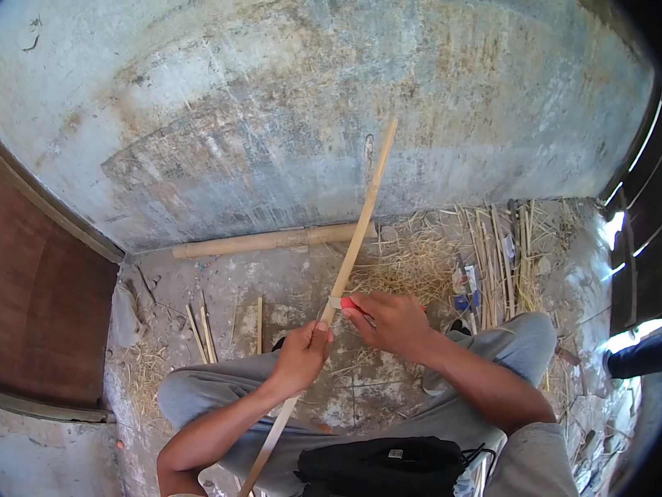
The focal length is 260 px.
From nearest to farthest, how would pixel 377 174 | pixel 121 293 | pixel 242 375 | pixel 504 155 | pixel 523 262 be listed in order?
pixel 377 174 < pixel 242 375 < pixel 504 155 < pixel 523 262 < pixel 121 293

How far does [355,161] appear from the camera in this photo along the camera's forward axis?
71.5 centimetres

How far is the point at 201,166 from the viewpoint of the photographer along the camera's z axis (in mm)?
658

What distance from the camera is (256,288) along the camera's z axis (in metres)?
0.90

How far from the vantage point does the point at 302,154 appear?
681mm

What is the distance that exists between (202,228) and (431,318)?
91.2 centimetres

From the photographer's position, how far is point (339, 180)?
2.580ft

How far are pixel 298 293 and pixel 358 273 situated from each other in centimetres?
21.7

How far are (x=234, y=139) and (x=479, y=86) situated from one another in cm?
66.8

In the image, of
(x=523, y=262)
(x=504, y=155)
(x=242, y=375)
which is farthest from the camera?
(x=523, y=262)

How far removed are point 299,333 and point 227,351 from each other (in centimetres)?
60.2

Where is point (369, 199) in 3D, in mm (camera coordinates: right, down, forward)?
(68, -84, 437)

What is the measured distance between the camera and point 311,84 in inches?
19.41

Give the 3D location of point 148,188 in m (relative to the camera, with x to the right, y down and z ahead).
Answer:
(-0.607, -0.205, 0.683)

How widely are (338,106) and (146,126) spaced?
509mm

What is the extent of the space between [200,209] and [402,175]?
708mm

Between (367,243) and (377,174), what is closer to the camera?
(377,174)

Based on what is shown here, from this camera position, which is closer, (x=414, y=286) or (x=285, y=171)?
(x=285, y=171)

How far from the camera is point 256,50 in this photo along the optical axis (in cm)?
39.7

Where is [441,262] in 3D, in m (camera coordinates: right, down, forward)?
(0.390, 0.049, 0.841)

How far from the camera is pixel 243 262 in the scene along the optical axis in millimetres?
951

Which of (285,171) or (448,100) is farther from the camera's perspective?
(285,171)

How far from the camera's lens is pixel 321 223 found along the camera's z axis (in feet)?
3.19
